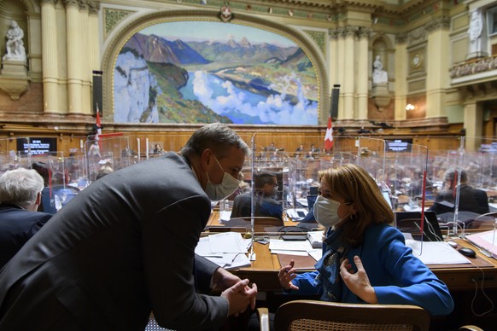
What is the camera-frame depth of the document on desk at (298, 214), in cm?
441.4
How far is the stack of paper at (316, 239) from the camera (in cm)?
295.5
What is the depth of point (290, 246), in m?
2.84
